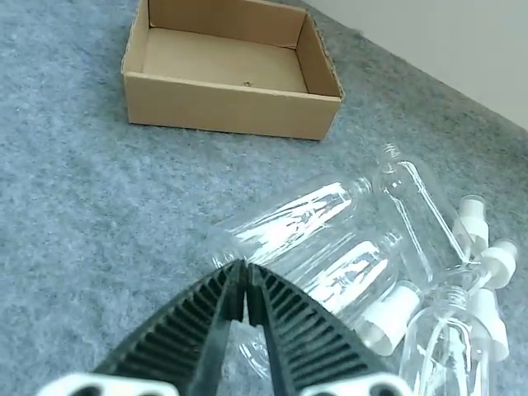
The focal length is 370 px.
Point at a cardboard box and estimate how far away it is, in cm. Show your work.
Location: (223, 106)
Opposite edges: (124, 56), (336, 74)
Apparent size = √((336 − 124)² + (74 − 56)²) = 213 px
Real size ≈ 15.7 cm
Depth = focal length × real size / apparent size = 370 × 15.7 / 213 = 27.3 cm
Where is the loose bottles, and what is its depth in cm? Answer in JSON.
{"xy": [297, 223], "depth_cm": 24.3}
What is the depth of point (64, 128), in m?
0.251
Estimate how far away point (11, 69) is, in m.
0.276
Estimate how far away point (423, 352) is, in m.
0.204
